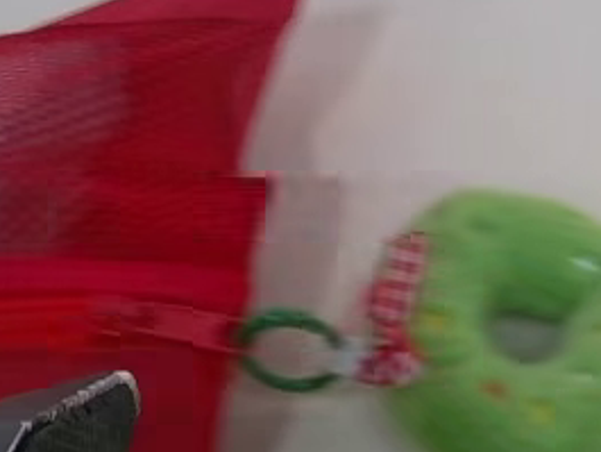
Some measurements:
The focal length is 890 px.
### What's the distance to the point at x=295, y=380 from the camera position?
6.8 inches

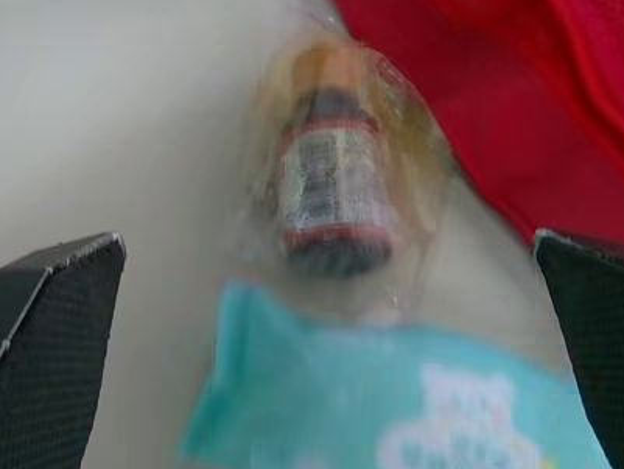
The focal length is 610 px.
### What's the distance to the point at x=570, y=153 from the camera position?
6.7 inches

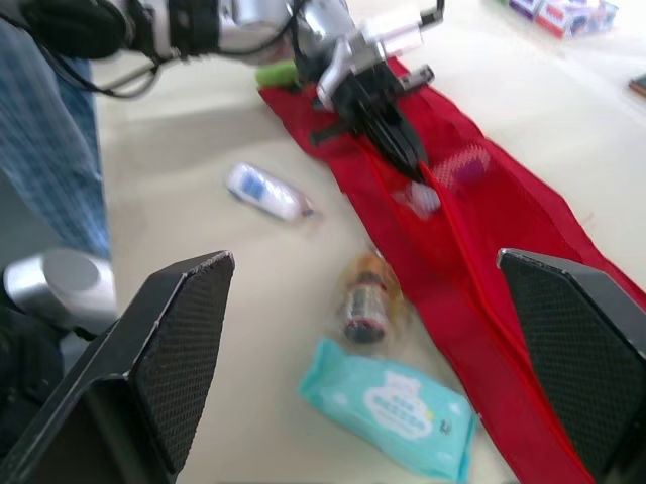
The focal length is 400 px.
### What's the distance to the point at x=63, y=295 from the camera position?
16.2 inches

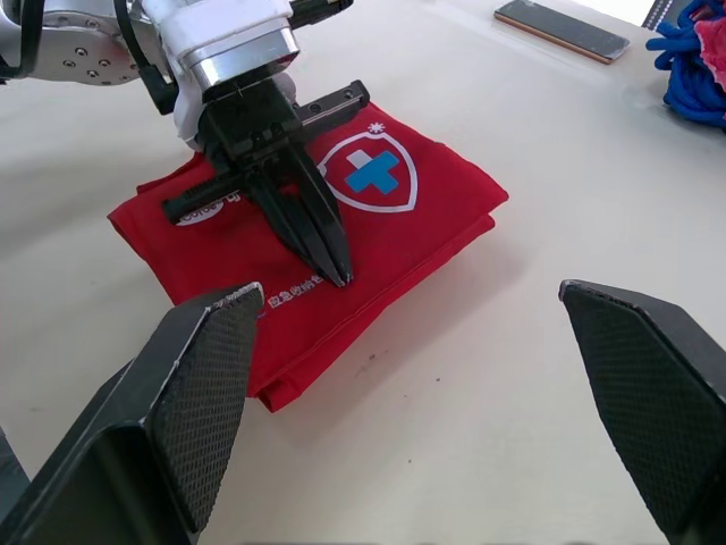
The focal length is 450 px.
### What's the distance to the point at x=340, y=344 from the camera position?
8.5 inches

